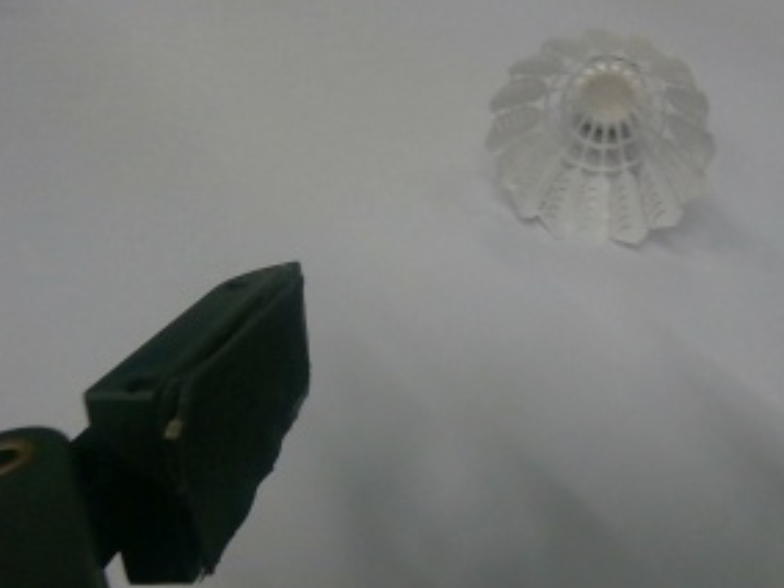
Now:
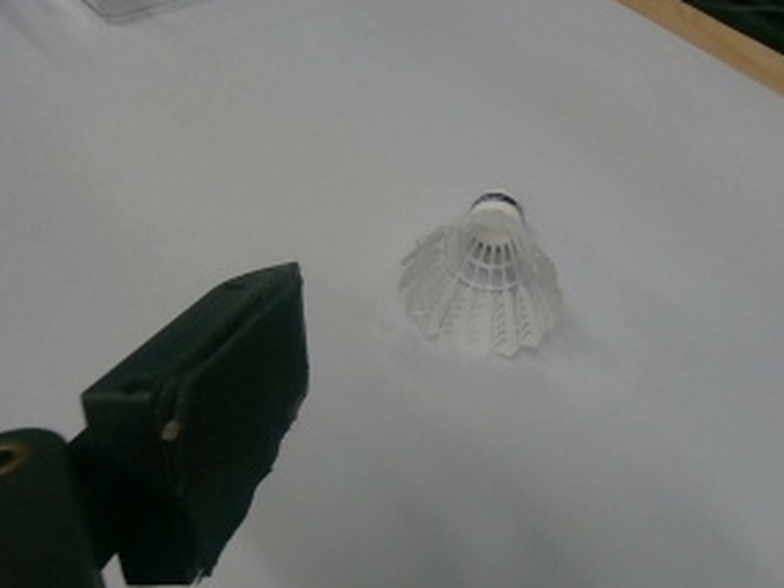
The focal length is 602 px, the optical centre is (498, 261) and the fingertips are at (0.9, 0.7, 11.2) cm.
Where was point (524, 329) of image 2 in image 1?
[655, 209]
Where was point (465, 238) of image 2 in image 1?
[569, 109]
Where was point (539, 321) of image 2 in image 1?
[677, 194]
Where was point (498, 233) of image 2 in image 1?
[612, 107]
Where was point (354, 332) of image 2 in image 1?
[429, 214]
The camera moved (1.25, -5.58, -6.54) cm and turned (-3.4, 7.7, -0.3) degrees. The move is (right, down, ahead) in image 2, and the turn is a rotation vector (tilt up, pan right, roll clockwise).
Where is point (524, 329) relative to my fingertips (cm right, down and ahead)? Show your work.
Same point in image 1: (655, 209)
Lens distortion: small
Without the rotation = (655, 209) rotated by (3.4, -7.7, 0.3) degrees = (572, 175)
Parallax in y = 175 − 329 = -154 px
Pixels from centre = 175 − 261 = -86 px
Depth = (focal length × move down − pixels from centre × move ahead) ÷ parallax = (602 × (-5.58) − (-86) × (-6.54)) ÷ (-154) = (-3359.16 − 562.44) ÷ (-154) = -3921.6 ÷ (-154) = 25.5 cm
Right of the camera = (x − centre x) × depth ÷ focal length = (524 − 498) × 25.5 ÷ 602 = 1.1 cm
Down from the camera = (y − centre y) × depth ÷ focal length = (329 − 261) × 25.5 ÷ 602 = 2.9 cm
Offset = (right, down, depth) − fingertips = (1.1, 2.9, 25.5) − (0.9, 0.7, 11.2) = (0.2, 2.2, 14.3) cm
Between the fingers? no
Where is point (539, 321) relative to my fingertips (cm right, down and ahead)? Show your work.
Same point in image 1: (677, 194)
Lens distortion: small
Without the rotation = (677, 194) rotated by (3.4, -7.7, 0.3) degrees = (593, 161)
Parallax in y = 161 − 321 = -160 px
Pixels from centre = 161 − 261 = -100 px
Depth = (focal length × move down − pixels from centre × move ahead) ÷ parallax = (602 × (-5.58) − (-100) × (-6.54)) ÷ (-160) = (-3359.16 − 654) ÷ (-160) = -4013.16 ÷ (-160) = 25.1 cm
Right of the camera = (x − centre x) × depth ÷ focal length = (539 − 498) × 25.1 ÷ 602 = 1.7 cm
Down from the camera = (y − centre y) × depth ÷ focal length = (321 − 261) × 25.1 ÷ 602 = 2.5 cm
Offset = (right, down, depth) − fingertips = (1.7, 2.5, 25.1) − (0.9, 0.7, 11.2) = (0.8, 1.8, 13.9) cm
Between the fingers? no
